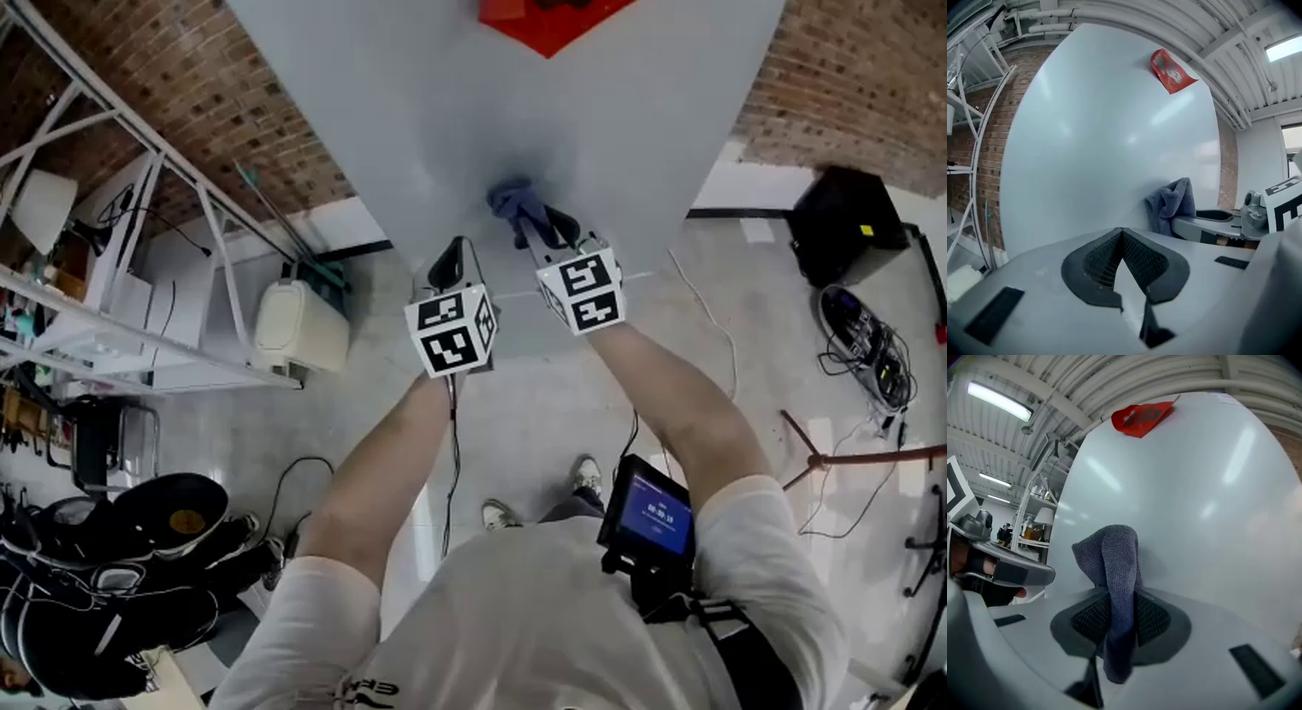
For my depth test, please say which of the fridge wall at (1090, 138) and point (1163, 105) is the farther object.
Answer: point (1163, 105)
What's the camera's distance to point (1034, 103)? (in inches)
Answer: 4.1
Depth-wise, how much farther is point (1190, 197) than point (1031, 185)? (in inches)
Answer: 1.1
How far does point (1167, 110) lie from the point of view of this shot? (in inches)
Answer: 7.2
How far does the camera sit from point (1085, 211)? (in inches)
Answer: 5.3
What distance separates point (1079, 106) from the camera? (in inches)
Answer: 5.1
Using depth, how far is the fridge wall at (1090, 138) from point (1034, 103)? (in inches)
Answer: 4.1
